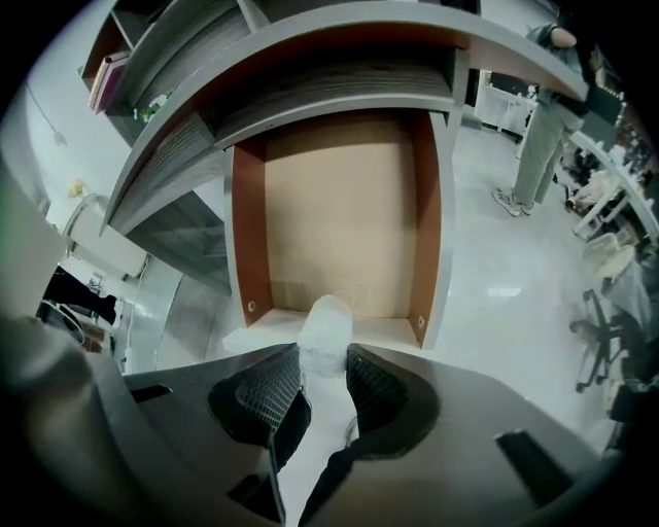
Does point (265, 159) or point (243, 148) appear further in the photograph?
point (265, 159)

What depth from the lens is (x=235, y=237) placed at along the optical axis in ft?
0.43

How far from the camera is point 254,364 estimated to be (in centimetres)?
6.7

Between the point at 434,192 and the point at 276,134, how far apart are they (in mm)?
183

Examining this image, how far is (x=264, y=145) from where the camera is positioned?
0.15 meters

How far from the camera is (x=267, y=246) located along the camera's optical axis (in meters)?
0.18

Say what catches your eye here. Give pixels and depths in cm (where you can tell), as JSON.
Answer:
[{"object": "desk", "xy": [340, 94]}, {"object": "open drawer", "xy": [350, 207], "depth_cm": 14.9}]

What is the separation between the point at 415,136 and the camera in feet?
0.36

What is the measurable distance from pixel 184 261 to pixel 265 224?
69.2cm

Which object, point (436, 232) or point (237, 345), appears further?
point (237, 345)

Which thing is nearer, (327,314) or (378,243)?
(327,314)

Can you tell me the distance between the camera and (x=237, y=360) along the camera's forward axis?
0.07 meters

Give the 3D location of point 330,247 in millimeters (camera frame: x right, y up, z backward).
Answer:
(3, 20, -163)

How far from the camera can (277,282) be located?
18.6cm

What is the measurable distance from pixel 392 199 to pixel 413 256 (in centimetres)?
6.1

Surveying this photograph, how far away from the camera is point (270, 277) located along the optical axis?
0.613ft

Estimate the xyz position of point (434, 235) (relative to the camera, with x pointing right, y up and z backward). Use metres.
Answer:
(0.084, 0.024, -0.106)

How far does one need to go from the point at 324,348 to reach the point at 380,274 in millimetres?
95
